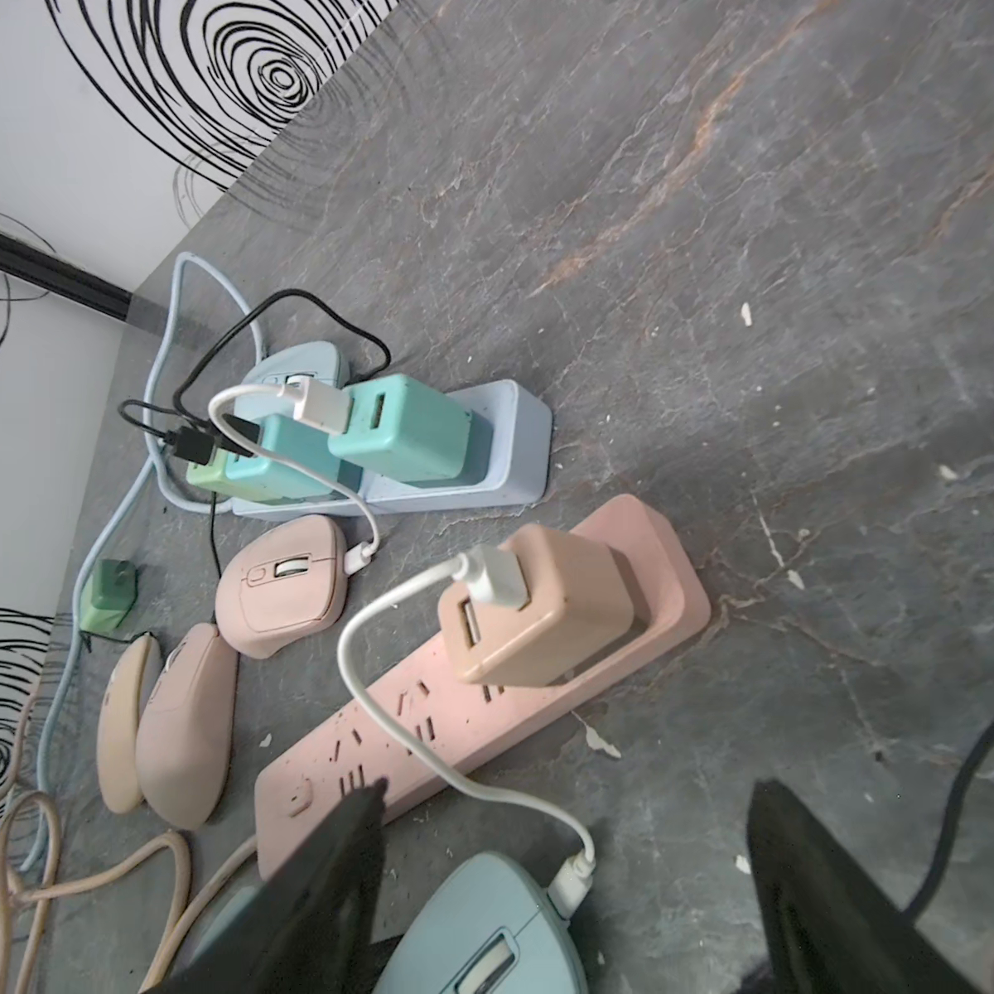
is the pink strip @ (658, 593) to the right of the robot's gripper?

yes

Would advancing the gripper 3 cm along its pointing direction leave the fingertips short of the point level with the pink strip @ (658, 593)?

yes

